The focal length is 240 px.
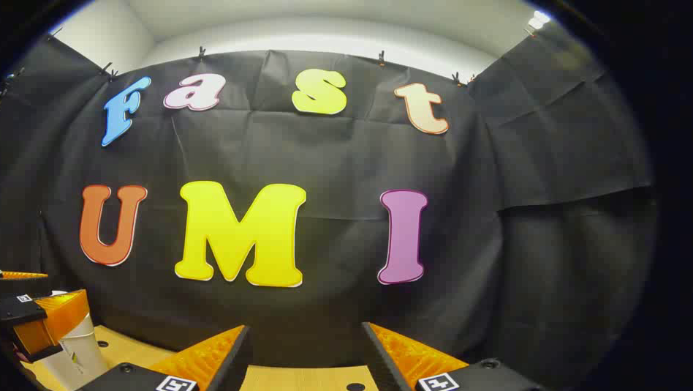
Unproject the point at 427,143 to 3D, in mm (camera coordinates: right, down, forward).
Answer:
(288, -212, 778)

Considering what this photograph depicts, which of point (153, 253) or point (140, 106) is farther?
point (140, 106)

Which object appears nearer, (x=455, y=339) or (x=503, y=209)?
(x=455, y=339)

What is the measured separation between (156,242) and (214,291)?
220 mm

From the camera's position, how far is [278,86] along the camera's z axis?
70.4 centimetres

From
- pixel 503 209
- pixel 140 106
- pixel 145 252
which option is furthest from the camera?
pixel 503 209

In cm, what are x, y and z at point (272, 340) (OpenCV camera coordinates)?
(-18.7, 44.5, 49.8)

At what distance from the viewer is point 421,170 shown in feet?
2.392

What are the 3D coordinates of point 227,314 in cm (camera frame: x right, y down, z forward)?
(-29.6, 34.3, 46.9)

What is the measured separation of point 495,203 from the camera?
767mm

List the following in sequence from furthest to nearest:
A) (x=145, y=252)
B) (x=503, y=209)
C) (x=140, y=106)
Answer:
(x=503, y=209) > (x=140, y=106) > (x=145, y=252)

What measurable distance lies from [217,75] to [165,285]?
0.830 metres

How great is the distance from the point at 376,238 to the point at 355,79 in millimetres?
675

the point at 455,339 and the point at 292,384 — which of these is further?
the point at 455,339

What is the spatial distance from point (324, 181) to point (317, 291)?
33.0 cm

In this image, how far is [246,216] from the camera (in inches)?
21.19

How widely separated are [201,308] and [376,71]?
1.142 meters

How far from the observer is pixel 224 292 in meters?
0.476

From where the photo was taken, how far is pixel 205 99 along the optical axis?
0.622 meters

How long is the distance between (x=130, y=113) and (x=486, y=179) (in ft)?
4.334

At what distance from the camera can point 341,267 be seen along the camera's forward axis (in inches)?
22.40

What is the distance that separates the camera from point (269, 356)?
0.495 m

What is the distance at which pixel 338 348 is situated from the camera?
21.76 inches
